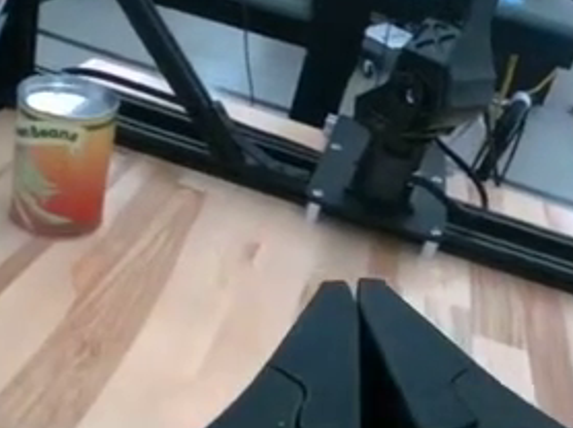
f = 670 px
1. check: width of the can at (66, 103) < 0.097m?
Yes
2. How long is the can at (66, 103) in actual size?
0.111m
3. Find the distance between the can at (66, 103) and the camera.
0.449m
